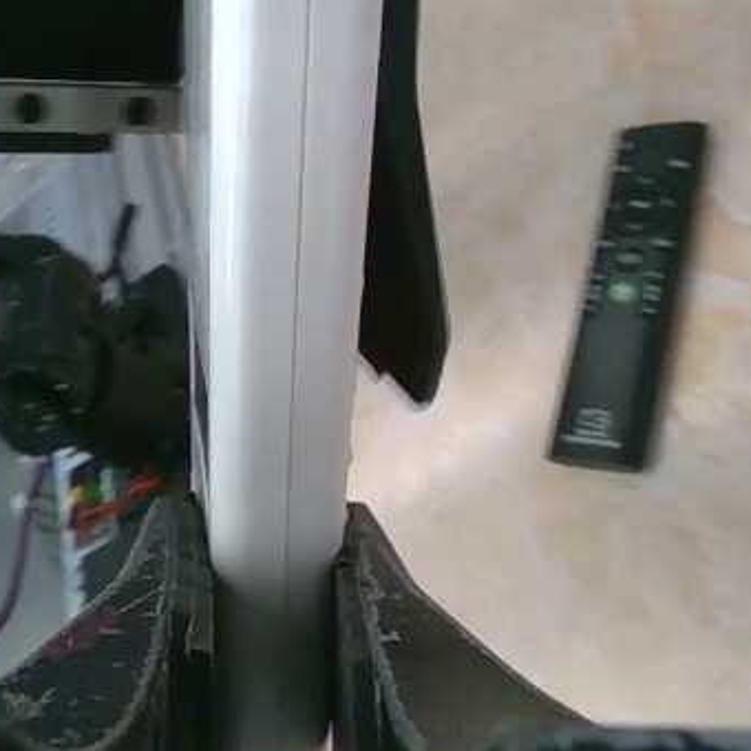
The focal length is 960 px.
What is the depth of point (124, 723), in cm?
6.8
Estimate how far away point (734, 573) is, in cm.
33.7
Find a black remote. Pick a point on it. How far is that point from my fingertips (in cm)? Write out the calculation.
Where the fingertips would meet: at (281, 523), depth ≈ 14.9 cm
Black remote: at (601, 427), depth ≈ 37.1 cm
Ahead = object depth - fingertip depth = 37.1 - 14.9 = 22.2 cm
Right of the fingertips ≈ 11.8 cm
Down from the fingertips ≈ -0.6 cm
Straight-line distance = √(ahead² + right² + down²) = √(22.2² + 11.8² + (-0.6)²) = 25.1 cm
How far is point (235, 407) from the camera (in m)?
0.107
